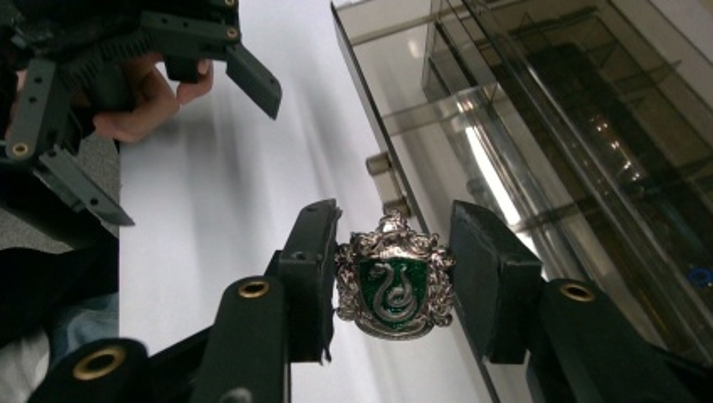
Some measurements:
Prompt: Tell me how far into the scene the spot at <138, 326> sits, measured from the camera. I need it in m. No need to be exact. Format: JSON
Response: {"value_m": 0.24}

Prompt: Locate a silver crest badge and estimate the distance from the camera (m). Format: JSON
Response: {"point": [392, 286], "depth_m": 0.08}

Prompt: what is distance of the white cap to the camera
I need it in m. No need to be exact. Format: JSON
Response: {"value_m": null}

